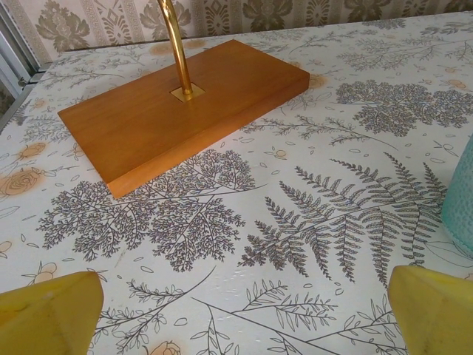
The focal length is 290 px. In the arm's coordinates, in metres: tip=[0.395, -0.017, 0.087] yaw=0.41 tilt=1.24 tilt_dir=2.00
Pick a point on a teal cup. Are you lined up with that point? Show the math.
Teal cup: pixel (462, 199)
Where the gripper would land, going straight down: (253, 345)
Error right in the image ~ 0.117 m
Error up in the image ~ 0.058 m
Image right, in the arm's axes = (cos(yaw), sin(yaw)) = (cos(0.41), sin(0.41)) = (0.917, 0.399)
Image up, in the arm's axes = (-sin(yaw), cos(yaw)) = (-0.399, 0.917)
Move = error right * image right + error up * image up = 0.117 * (0.917, 0.399) + 0.058 * (-0.399, 0.917) = (0.084, 0.100) m
Target = tip + move = (0.395, -0.017) + (0.084, 0.100) = (0.479, 0.083) m
Length of the move = sqrt(0.084**2 + 0.100**2) = 0.131 m
Lined up (within 0.02 m)? 0.131 >= 0.02, so no
